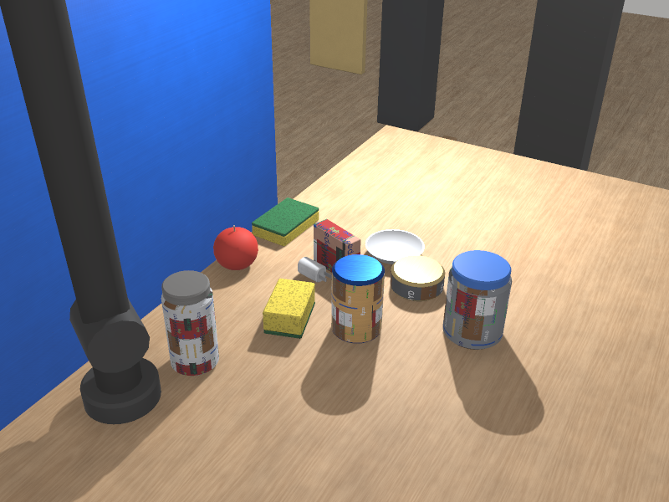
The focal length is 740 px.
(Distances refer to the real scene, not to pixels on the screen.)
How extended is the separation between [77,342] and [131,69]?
546mm

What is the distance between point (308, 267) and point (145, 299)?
23.09 inches

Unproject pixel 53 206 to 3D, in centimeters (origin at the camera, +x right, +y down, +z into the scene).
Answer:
(-29.9, -4.7, 78.5)

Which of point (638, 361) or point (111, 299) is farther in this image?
point (638, 361)

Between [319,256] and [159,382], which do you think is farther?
[319,256]

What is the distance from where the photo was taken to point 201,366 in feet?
3.257

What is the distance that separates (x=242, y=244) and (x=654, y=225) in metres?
0.750

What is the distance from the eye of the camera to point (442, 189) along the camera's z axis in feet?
4.778

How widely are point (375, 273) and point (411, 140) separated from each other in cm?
69.1

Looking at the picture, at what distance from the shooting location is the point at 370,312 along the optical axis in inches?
40.69

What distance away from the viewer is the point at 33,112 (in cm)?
72.0

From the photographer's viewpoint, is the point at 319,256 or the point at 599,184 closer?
the point at 319,256

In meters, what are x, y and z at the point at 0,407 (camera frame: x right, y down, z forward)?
(-0.605, 0.284, 1.340)

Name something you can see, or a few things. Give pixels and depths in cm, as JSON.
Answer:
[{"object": "bowl", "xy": [394, 245], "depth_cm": 127.6}, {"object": "box", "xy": [333, 243], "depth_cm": 117.8}, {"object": "sponge", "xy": [285, 221], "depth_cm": 129.7}, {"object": "jar", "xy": [190, 322], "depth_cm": 94.7}]

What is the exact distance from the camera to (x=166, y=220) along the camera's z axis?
1.615 meters

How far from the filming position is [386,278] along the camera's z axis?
120.2 centimetres

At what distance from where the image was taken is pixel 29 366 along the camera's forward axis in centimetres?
137.6

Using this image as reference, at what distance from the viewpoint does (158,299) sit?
1668 mm
